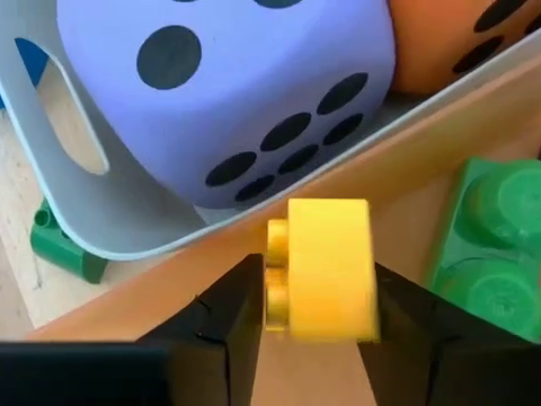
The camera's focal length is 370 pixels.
Say the depth of the green block at pixel <502, 244>. [mm] No need to be exact. 112 millimeters.
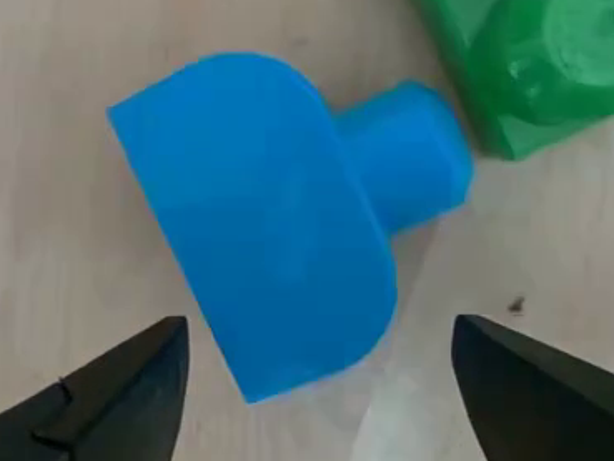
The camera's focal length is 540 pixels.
Say the depth of the green block at pixel <554, 34>. [mm] No need to be exact. 85 millimeters.
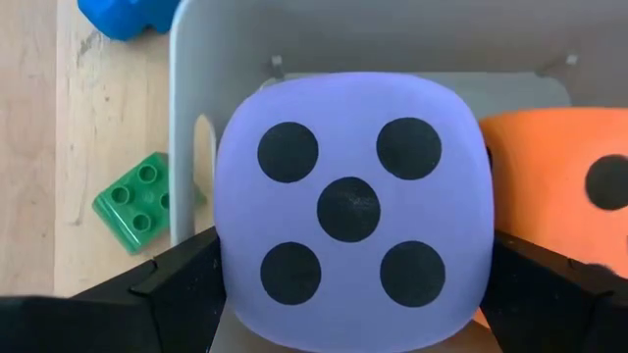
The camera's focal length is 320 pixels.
Say the depth of the orange foam die at pixel <564, 196>. [mm] No need to be exact. 93 millimeters.
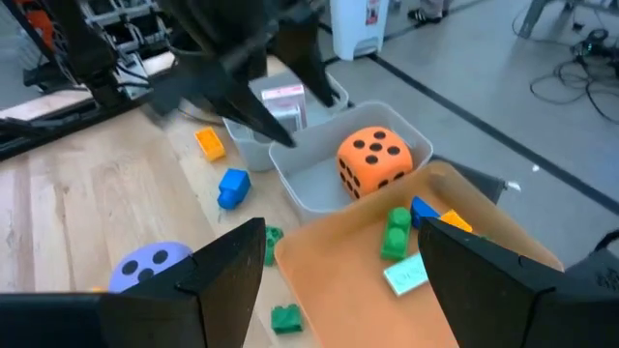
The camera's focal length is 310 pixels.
Say the depth of the grey bin at pixel <319, 188>. [mm] No need to be exact. 482 millimeters.
